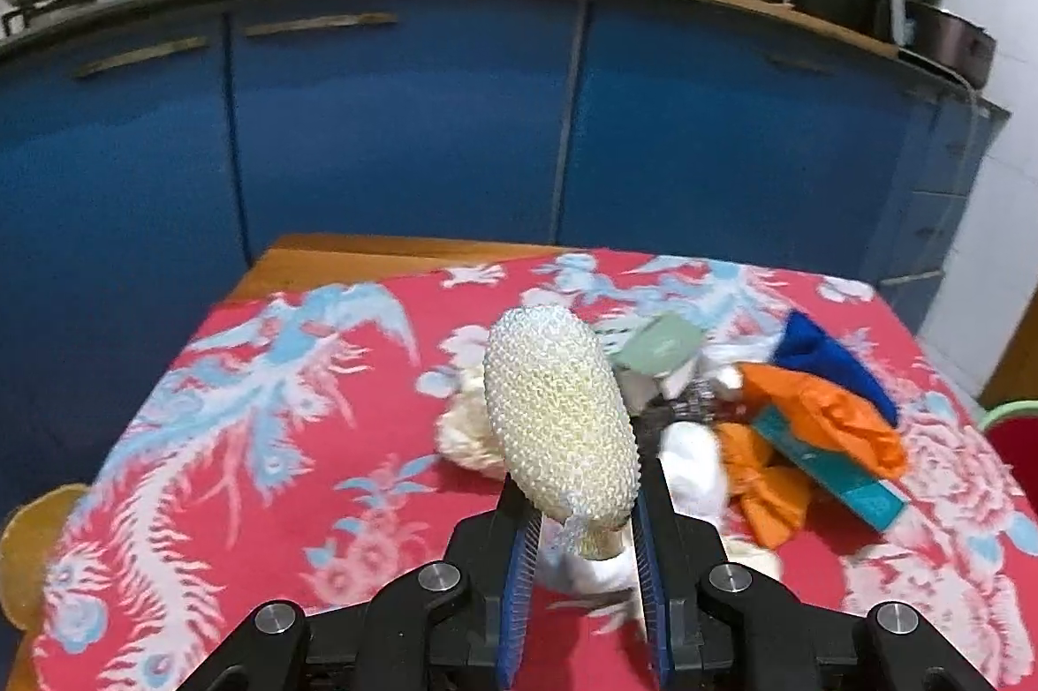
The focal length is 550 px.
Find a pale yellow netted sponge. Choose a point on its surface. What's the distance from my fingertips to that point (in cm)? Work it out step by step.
Where the fingertips would meet: pixel (590, 474), depth ≈ 13.1 cm
Pale yellow netted sponge: pixel (556, 406), depth ≈ 9.7 cm
Forward = object depth − fingertip depth = 9.7 − 13.1 = -3.4 cm
Right of the fingertips ≈ -0.6 cm
Down from the fingertips ≈ -2.1 cm
Straight-line distance = √(forward² + right² + down²) = √((-3.4)² + (-0.6)² + (-2.1)²) = 4.0 cm
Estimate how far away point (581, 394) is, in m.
0.099
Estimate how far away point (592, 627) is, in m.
0.199
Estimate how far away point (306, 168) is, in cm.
49.8
